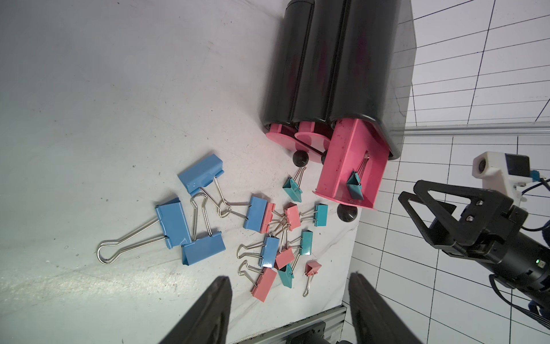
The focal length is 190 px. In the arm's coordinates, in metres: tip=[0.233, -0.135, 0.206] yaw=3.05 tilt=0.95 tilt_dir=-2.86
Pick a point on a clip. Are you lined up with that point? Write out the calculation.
Clip: pixel (170, 216)
Where the gripper would land if lowered vertically: (144, 204)
Gap right in the image ≈ 0.020 m
Gap up in the image ≈ -0.017 m
Image right, in the arm's axes = (cos(yaw), sin(yaw)) = (cos(3.05), sin(3.05)) = (-0.996, 0.091)
Image up, in the arm's axes = (-sin(yaw), cos(yaw)) = (-0.091, -0.996)
Move = gap right · image right + gap up · image up = 0.020 · (-0.996, 0.091) + (-0.017) · (-0.091, -0.996) = (-0.018, 0.019) m
New position = tip + move = (0.233, -0.135) + (-0.018, 0.019) = (0.215, -0.116) m
Distance to move = √((-0.018)² + 0.019²) = 0.026 m
Lined up (within 0.02 m)? 0.026 ≥ 0.02, so no
